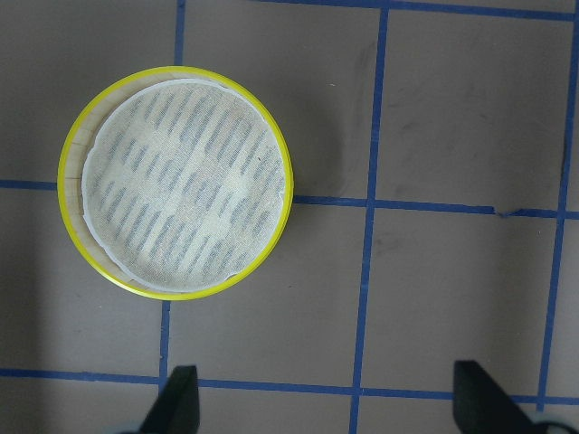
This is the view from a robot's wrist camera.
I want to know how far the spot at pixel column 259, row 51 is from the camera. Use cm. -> 49.9 centimeters
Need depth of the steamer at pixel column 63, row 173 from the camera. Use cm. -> 40.0 centimeters
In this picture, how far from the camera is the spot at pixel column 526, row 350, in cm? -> 52.9 centimeters
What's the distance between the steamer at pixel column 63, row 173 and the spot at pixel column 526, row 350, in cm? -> 57.2 centimeters
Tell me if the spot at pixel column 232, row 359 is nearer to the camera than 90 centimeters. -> Yes
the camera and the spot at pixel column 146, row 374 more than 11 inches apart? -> Yes
